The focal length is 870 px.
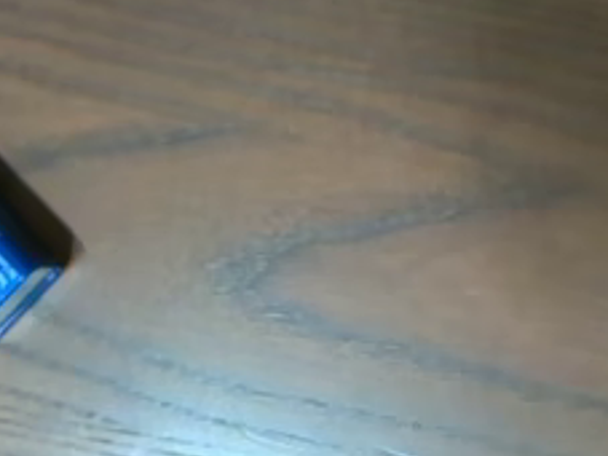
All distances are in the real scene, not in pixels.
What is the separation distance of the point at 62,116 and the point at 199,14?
0.178 ft

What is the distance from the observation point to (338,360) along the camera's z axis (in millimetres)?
265

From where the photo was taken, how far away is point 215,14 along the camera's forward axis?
0.28 metres

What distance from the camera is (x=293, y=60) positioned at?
0.28 meters

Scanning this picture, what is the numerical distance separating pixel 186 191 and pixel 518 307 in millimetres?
109

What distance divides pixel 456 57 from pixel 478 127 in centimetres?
2.3

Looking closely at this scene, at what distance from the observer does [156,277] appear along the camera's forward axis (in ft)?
0.91

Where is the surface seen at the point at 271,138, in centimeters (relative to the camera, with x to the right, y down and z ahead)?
(-0.9, -2.8, 27.5)

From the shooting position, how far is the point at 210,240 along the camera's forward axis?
0.28 meters

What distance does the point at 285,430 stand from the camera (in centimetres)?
26.7

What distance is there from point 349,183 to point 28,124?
0.345 feet

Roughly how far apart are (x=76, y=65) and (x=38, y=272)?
68 mm

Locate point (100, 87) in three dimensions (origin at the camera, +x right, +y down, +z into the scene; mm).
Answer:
(-63, -44, 287)

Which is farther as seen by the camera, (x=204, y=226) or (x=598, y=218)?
(x=204, y=226)

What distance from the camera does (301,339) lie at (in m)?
0.27

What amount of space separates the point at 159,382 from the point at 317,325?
5.3 cm

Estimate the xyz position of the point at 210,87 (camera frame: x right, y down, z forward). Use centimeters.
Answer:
(-2.8, -4.4, 28.0)

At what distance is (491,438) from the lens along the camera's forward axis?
0.26 m

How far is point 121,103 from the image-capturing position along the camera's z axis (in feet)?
0.94
